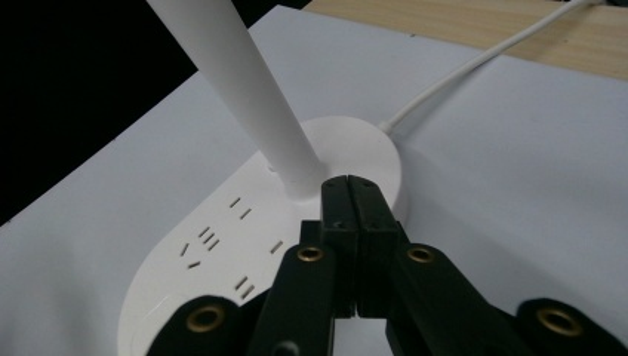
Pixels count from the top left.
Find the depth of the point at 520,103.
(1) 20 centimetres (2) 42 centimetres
1
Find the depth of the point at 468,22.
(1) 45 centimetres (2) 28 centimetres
2
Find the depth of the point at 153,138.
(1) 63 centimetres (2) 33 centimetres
2
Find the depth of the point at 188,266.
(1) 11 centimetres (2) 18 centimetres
2
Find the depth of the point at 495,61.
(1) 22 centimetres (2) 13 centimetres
1
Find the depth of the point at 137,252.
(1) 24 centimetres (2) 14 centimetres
1
